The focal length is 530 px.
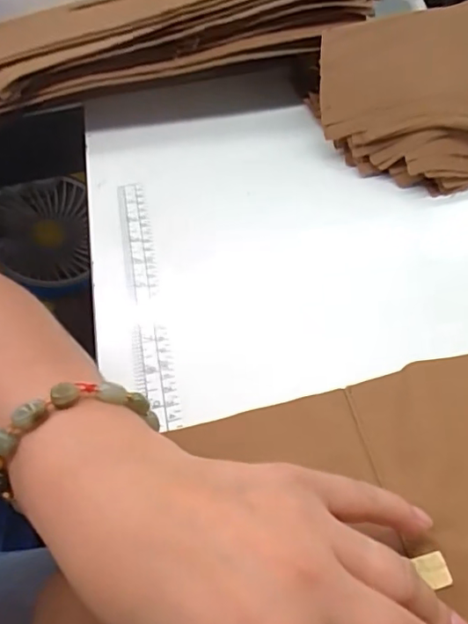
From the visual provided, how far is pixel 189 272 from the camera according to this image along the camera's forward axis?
0.475 m

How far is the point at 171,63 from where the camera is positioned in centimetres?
50.5

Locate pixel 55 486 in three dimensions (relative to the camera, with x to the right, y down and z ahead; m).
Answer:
(-0.064, 0.065, 0.205)

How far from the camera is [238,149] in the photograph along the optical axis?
19.06 inches

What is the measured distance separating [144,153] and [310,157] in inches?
5.87

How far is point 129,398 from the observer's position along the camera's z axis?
0.817ft

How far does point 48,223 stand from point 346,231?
581mm

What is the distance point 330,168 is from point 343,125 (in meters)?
0.036

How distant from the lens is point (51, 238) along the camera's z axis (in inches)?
35.05

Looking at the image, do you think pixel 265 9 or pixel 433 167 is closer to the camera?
pixel 433 167

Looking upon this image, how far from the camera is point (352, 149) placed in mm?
434

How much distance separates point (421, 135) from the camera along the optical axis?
402 mm

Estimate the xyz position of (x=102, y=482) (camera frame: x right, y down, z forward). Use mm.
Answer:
(-47, 63, 202)

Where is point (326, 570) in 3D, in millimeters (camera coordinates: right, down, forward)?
(33, 89, 177)

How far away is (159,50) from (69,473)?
0.416 meters

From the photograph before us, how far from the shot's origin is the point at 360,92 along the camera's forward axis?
445 mm

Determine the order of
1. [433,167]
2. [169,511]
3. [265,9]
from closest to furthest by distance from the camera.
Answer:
[169,511] → [433,167] → [265,9]

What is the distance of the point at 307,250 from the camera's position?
45.7 cm

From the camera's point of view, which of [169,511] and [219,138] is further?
[219,138]

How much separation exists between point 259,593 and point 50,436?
103mm

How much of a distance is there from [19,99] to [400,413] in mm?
432

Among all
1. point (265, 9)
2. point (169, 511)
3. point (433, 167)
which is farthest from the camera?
point (265, 9)
